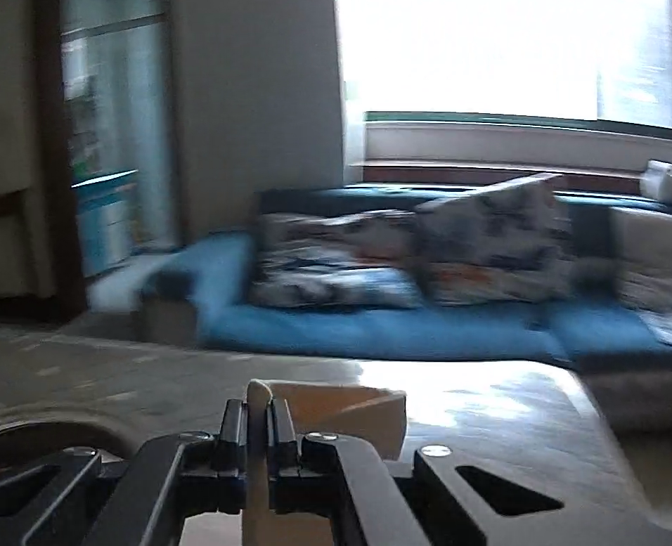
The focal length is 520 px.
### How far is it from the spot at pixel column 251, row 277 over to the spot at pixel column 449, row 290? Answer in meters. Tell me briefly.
They're about 0.78 metres apart.

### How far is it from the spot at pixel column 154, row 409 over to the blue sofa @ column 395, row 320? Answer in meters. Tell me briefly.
They're about 1.23 metres apart.

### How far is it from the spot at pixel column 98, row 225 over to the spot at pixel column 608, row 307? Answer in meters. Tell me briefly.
They're about 3.17 metres apart.

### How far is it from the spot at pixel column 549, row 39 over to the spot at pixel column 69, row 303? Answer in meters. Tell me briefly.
They're about 3.16 metres apart.

